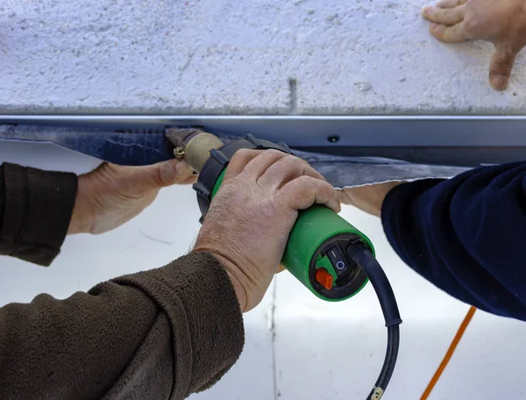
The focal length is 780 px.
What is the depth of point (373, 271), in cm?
74.5
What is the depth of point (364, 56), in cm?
105.9
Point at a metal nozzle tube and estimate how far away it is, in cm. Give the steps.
Position in the image: (194, 146)
Endpoints: (167, 132), (209, 153)
Apparent size = √((209 - 167)² + (153 - 132)²) = 47 px
Actual size ≈ 5.8 cm
Depth = focal length × actual size / apparent size = 780 × 5.8 / 47 = 96.3 cm
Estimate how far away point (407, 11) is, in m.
1.096
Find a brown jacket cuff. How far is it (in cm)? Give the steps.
Position in the image: (195, 318)
Endpoints: (180, 259), (213, 383)
Apparent size = √((213 - 180)² + (383 - 259)²) = 128 px
Actual size ≈ 12.3 cm
Depth = focal length × actual size / apparent size = 780 × 12.3 / 128 = 75.0 cm
